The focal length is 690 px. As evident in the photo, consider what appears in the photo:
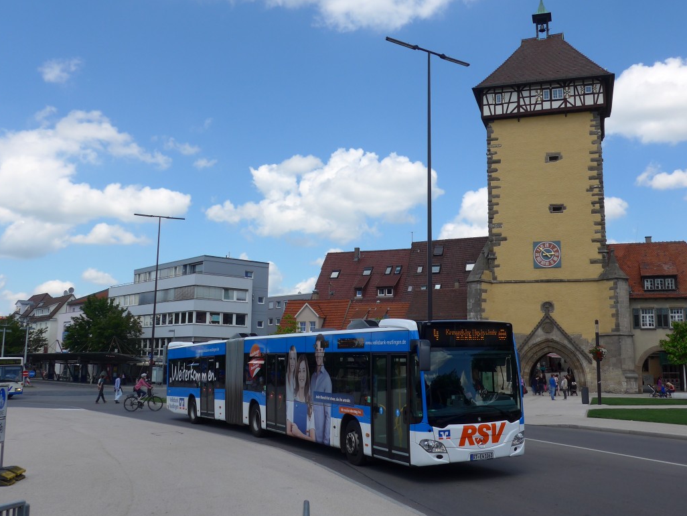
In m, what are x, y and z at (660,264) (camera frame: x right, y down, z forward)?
(23.37, 0.47, 50.46)

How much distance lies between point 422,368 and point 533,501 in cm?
255

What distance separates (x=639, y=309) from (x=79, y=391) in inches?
1640

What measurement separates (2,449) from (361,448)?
6143 millimetres

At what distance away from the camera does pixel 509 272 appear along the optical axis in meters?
41.7

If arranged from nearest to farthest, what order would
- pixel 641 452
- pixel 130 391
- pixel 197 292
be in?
pixel 641 452 < pixel 130 391 < pixel 197 292

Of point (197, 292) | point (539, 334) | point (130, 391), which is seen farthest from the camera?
point (197, 292)

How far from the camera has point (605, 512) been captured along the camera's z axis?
8.91m

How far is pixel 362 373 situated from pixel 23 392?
1771 inches

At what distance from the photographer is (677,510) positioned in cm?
893

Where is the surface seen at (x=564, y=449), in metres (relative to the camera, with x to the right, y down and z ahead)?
(5.03, 4.35, 15.71)

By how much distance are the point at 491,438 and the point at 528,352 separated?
1188 inches

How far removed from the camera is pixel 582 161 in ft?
135

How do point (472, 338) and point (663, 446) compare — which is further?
point (663, 446)

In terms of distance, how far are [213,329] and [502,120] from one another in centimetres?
4527

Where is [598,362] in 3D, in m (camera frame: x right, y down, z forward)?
(11.85, 4.85, 31.99)

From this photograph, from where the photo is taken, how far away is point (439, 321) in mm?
12052

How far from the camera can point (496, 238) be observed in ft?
139

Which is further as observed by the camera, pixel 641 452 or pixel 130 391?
pixel 130 391

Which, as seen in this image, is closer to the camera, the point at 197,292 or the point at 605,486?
the point at 605,486

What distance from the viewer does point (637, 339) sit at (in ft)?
161

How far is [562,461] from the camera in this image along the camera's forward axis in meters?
13.6

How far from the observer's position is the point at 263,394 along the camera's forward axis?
722 inches
